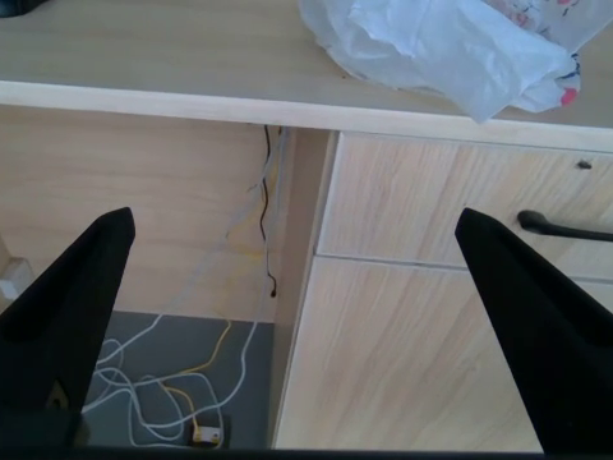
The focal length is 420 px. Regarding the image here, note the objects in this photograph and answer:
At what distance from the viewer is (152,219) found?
991 mm

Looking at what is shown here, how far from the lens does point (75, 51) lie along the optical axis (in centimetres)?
34.0

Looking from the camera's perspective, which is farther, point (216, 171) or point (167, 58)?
point (216, 171)

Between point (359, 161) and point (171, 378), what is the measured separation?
1.00 metres

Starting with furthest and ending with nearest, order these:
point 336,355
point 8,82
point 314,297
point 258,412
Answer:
point 258,412 → point 336,355 → point 314,297 → point 8,82

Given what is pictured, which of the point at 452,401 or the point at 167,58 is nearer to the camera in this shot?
the point at 167,58

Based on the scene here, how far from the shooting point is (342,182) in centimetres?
34.9

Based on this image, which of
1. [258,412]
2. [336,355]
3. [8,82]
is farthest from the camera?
[258,412]

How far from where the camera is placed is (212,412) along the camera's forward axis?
1.07 m

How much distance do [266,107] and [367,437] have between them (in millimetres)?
580

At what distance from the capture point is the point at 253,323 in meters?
1.25

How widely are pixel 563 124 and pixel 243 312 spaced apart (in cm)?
103.9

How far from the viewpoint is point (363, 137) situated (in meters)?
0.32

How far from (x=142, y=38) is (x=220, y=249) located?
722 mm

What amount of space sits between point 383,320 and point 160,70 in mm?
337

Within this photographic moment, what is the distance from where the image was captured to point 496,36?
23.3cm

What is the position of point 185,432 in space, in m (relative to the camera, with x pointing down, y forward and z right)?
(0.515, 1.031, -0.305)

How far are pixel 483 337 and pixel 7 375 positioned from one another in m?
0.51

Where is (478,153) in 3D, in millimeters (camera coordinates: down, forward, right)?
(-58, 334, 131)

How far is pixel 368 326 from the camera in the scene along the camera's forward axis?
0.48m

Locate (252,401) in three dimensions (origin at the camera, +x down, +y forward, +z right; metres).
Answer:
(0.457, 1.095, -0.143)

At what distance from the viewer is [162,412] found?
3.474ft

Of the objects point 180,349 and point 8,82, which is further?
point 180,349
